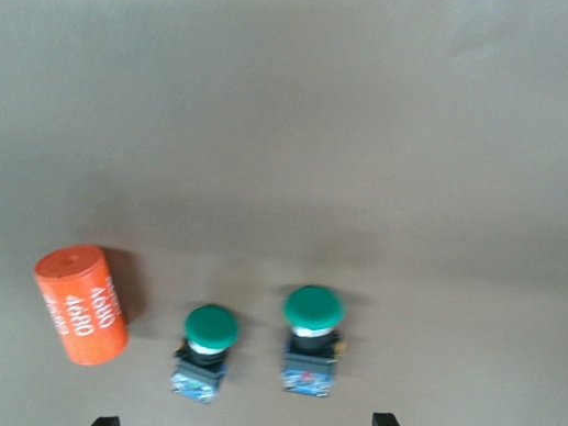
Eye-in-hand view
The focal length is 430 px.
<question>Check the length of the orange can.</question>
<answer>3.5 inches</answer>
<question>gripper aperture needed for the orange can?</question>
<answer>1.8 inches</answer>
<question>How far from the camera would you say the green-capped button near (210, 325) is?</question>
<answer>12.0 inches</answer>
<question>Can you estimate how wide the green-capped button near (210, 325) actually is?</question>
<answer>1.5 inches</answer>
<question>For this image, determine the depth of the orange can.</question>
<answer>11.2 inches</answer>
